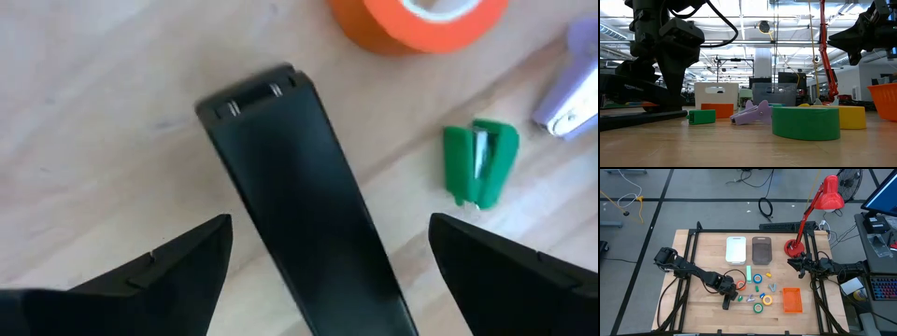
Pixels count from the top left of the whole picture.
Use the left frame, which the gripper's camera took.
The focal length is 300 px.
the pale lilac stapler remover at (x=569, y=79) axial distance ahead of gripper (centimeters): 4.1
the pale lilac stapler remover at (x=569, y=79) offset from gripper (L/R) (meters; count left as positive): -0.107
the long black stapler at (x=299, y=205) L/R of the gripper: left
